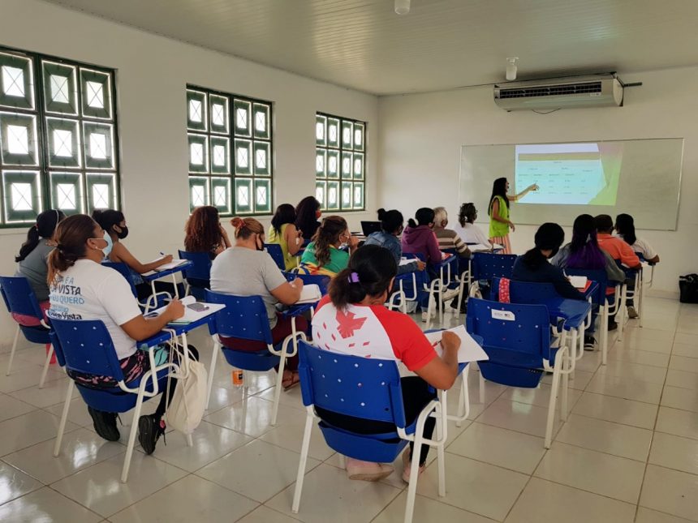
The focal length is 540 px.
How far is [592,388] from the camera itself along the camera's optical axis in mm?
3625

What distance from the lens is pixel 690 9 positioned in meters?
4.58

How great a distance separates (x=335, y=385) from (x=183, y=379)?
38.1 inches

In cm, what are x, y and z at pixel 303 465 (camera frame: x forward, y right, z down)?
(219, -19, 83)

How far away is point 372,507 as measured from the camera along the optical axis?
7.38 feet

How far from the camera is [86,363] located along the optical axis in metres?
2.36

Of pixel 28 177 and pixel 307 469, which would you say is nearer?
pixel 307 469

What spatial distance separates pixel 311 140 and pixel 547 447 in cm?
591

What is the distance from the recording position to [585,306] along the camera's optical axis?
296 cm

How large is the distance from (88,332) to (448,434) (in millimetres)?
1885

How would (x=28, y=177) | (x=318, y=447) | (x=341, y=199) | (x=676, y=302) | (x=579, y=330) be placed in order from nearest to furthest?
(x=318, y=447) → (x=579, y=330) → (x=28, y=177) → (x=676, y=302) → (x=341, y=199)

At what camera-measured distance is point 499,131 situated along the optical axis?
8.06 metres

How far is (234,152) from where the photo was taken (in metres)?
6.67

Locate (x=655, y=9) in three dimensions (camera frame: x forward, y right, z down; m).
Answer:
(4.59, 2.63, -2.16)

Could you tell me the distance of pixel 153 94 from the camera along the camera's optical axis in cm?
556

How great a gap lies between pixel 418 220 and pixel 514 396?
7.02 ft

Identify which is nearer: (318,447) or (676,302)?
(318,447)

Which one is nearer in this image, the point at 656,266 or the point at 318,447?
the point at 318,447

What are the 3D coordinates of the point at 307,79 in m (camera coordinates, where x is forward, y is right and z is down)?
(7.61, -0.59, -2.59)

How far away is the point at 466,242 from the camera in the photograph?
20.4 ft

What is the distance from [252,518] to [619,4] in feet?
15.6

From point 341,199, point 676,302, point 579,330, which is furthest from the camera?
point 341,199

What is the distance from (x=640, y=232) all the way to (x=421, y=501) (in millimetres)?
6300
